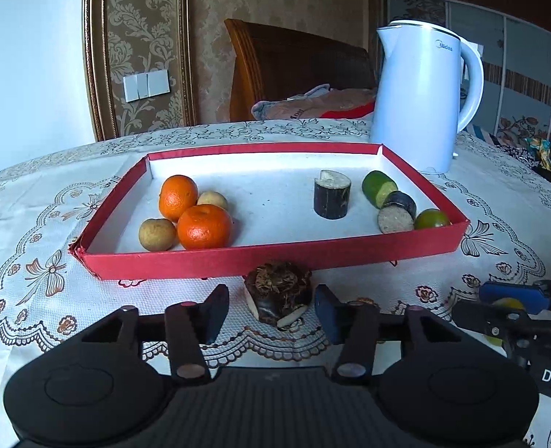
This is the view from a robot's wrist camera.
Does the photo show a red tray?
yes
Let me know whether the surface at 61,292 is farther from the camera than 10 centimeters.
yes
